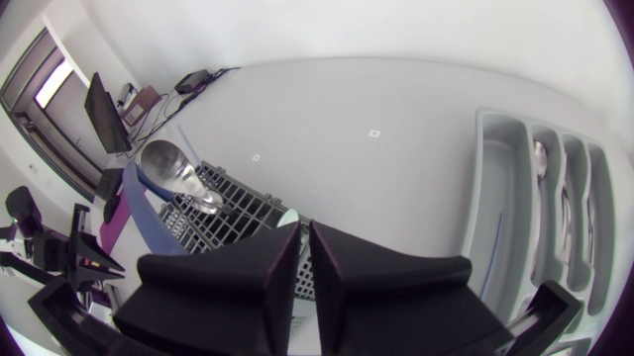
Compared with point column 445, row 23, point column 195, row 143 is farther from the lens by 10.0 inches.
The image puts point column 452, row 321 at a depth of 1.2 inches.
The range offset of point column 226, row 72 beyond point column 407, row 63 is 18.1 inches.
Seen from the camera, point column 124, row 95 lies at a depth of 37.6 inches.
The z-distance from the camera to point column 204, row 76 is 36.7 inches.
